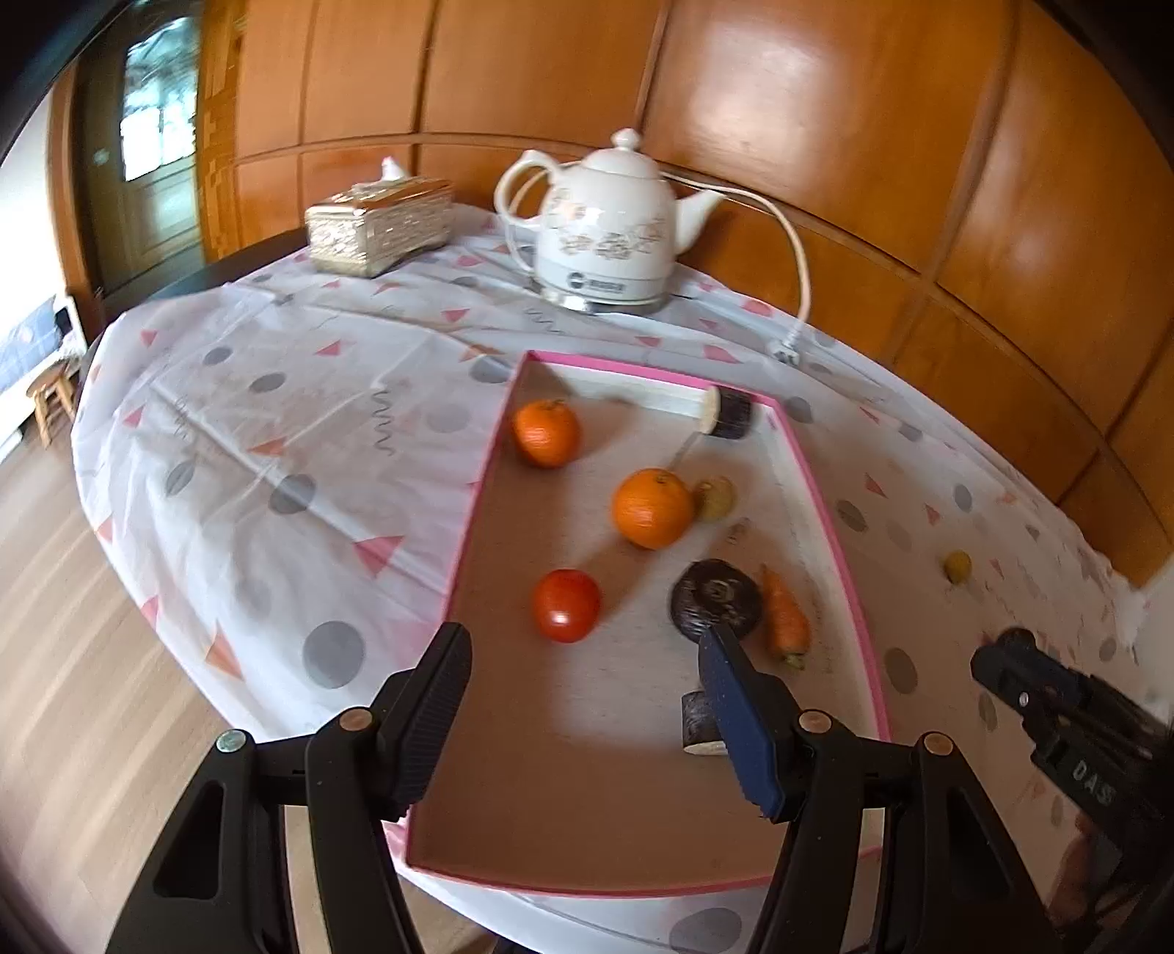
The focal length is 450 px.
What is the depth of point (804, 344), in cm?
46.3
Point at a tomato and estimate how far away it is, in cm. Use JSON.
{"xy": [564, 604], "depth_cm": 17.5}
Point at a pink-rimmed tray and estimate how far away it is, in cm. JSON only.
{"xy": [564, 787], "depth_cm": 14.6}
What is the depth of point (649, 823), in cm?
14.0
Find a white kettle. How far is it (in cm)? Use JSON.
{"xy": [613, 227], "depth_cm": 35.9}
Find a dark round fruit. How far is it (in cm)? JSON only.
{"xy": [711, 591], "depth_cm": 19.0}
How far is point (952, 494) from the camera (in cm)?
34.9
